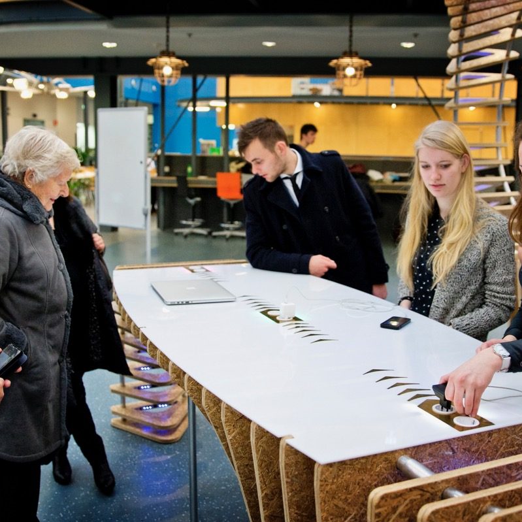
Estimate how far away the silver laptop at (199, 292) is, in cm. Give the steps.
Endpoints: (156, 293), (228, 290)
True size: about 31.5 cm
Size in the image = sqrt((228 - 156)^2 + (293 - 290)^2) = 72 px
Focal length: about 660 px
Distance = focal length * true size / size in the image = 660 * 31.5 / 72 = 288.8 cm
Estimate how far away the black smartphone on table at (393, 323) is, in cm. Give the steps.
Endpoints: (380, 326), (410, 319)
True size: about 11.2 cm
Size in the image = sqrt((410 - 380)^2 + (326 - 319)^2) = 31 px
Distance = focal length * true size / size in the image = 660 * 11.2 / 31 = 238.5 cm
